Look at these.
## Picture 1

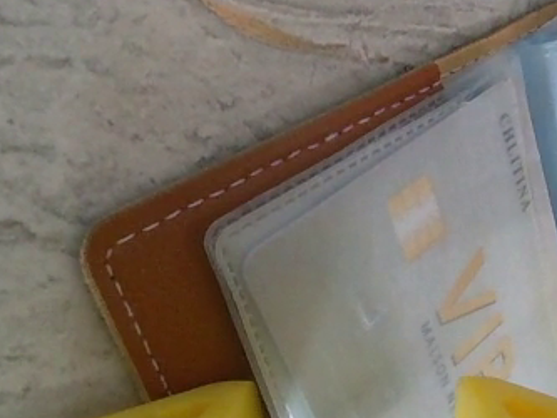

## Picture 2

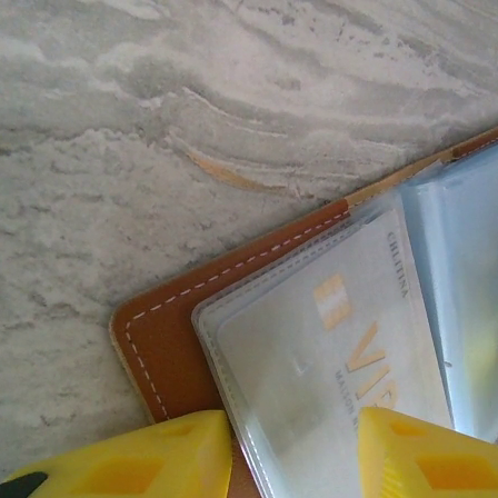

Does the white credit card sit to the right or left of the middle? Right.
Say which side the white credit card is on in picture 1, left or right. Right.
